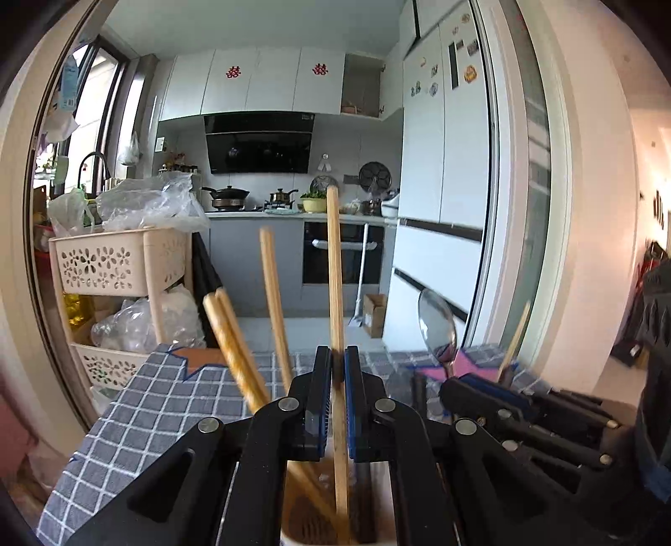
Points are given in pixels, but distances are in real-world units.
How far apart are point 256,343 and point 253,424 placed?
1.580 meters

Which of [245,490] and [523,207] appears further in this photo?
[523,207]

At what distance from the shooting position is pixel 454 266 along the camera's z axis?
875 mm

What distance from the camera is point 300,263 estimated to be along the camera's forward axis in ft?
5.968

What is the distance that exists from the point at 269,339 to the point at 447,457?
1.640 meters

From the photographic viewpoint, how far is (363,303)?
74.43 inches

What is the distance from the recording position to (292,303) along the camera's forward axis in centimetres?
190.0

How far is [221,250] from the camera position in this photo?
5.514 ft

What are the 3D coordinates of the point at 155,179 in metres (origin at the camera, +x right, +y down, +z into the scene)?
(-0.420, -0.248, 0.448)

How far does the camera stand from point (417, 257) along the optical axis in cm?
116.4

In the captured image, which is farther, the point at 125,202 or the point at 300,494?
the point at 125,202

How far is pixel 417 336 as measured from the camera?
1.149m

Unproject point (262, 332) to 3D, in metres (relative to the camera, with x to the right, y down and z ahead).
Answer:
(-0.509, 0.300, 1.673)

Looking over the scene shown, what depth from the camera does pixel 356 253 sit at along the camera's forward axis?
1.852m

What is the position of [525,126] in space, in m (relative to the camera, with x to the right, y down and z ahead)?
(0.415, -0.357, 0.378)

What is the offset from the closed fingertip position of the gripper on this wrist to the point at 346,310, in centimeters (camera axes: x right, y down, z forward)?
(6.2, 14.0, 184.9)

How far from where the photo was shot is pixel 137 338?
1.481 ft

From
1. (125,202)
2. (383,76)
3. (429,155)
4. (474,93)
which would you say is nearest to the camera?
(125,202)

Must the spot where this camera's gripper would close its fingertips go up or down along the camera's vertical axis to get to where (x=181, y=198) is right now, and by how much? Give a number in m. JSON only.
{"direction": "up", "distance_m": 0.235}

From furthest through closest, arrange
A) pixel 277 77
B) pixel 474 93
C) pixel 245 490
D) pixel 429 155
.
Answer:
pixel 277 77 → pixel 429 155 → pixel 474 93 → pixel 245 490

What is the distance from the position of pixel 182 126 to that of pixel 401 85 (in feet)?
5.789

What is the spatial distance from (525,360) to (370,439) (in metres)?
0.678

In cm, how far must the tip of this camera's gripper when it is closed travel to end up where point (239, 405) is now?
26.7

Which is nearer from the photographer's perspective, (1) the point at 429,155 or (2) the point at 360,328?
(1) the point at 429,155

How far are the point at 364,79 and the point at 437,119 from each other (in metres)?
1.386

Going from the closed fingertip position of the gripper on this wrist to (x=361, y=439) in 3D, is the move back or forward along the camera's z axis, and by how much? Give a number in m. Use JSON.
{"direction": "back", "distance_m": 0.064}
